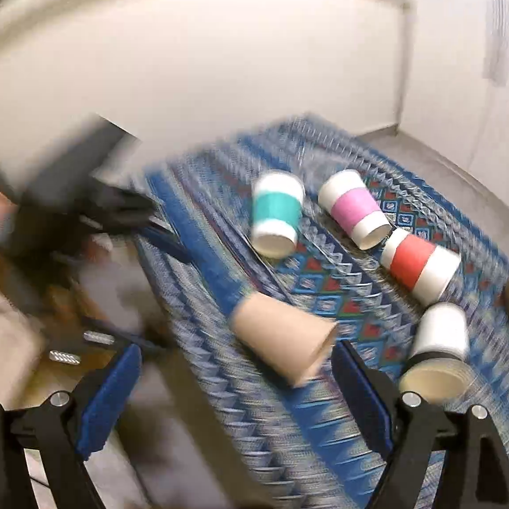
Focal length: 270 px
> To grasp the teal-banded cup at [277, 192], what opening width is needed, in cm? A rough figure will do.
About 6 cm
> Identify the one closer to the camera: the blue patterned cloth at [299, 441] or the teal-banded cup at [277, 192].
The blue patterned cloth
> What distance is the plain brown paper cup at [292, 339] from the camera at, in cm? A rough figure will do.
About 21 cm
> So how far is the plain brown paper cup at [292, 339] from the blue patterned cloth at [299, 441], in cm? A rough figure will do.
About 10 cm
